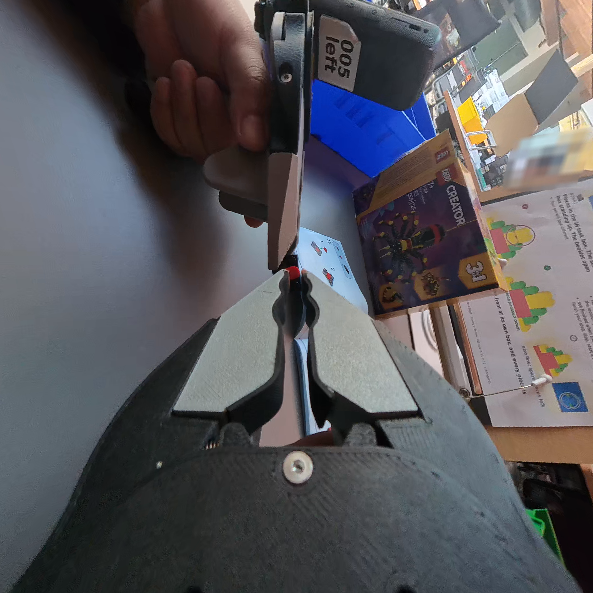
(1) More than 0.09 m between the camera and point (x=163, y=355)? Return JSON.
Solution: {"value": true}
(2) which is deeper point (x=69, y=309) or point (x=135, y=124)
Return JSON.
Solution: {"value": "point (x=135, y=124)"}
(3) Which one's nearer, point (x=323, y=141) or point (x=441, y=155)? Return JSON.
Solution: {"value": "point (x=441, y=155)"}
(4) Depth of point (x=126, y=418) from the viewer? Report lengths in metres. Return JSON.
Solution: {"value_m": 0.062}
